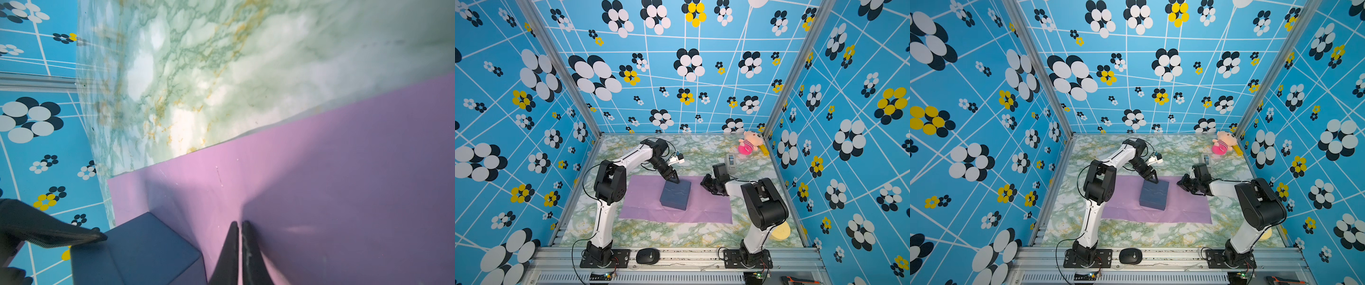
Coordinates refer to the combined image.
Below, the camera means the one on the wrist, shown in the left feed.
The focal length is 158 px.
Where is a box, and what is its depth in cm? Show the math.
Position in the image: (138, 251)
Opposite edges: (70, 248), (196, 248)
Apparent size = 196 − 70 = 126 px
Actual size ≈ 12.2 cm
Distance = focal length × actual size / apparent size = 158 × 12.2 / 126 = 15.3 cm
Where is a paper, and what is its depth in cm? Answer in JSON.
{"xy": [320, 172], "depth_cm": 6.4}
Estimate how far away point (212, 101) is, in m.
0.099
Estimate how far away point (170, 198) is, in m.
0.164
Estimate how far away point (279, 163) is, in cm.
7.5
